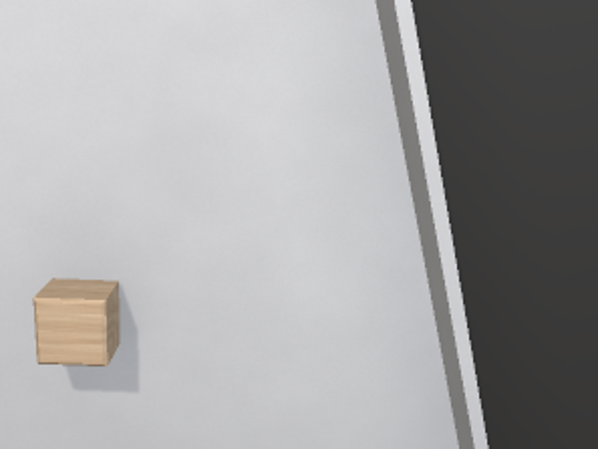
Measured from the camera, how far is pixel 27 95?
0.701 feet

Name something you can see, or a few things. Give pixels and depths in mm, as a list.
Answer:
- cube [77,323]: 207 mm

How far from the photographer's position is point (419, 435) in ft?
0.806

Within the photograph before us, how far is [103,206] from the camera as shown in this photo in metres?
0.222

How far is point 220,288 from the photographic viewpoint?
23.0 cm

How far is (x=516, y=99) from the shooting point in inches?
8.83

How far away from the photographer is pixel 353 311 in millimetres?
234

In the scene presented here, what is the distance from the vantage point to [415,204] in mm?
223
